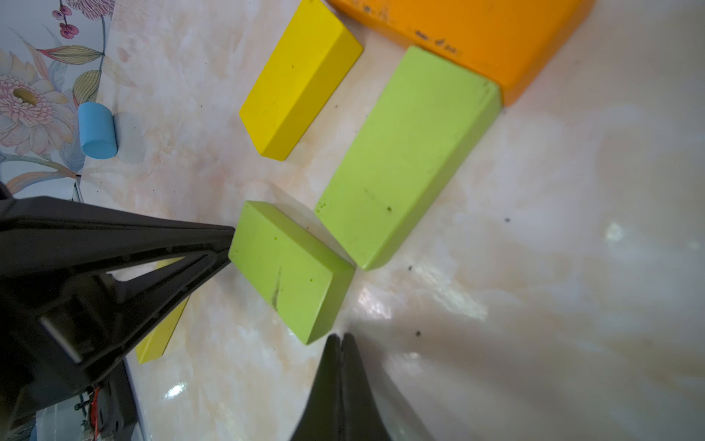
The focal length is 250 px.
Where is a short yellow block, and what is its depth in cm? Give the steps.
Pixel: (317, 52)
Endpoints: (251, 139), (337, 18)
Size in pixels = sqrt((337 - 251)^2 + (139 - 18)^2) = 148 px
Real size: about 5.9 cm
Distance = focal length * real size / size in pixels = 250 * 5.9 / 148 = 10.0 cm
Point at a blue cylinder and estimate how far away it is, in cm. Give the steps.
Pixel: (96, 126)
Endpoints: (92, 102), (100, 158)
Size in pixels = sqrt((100 - 92)^2 + (158 - 102)^2) = 57 px
Real size: about 6.2 cm
Distance = focal length * real size / size in pixels = 250 * 6.2 / 57 = 27.2 cm
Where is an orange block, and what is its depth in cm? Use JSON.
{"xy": [503, 39], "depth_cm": 6.2}
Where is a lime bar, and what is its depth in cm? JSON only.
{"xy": [434, 112], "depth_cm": 7.0}
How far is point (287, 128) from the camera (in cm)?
11.0
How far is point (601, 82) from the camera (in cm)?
6.2
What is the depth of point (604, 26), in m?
0.062
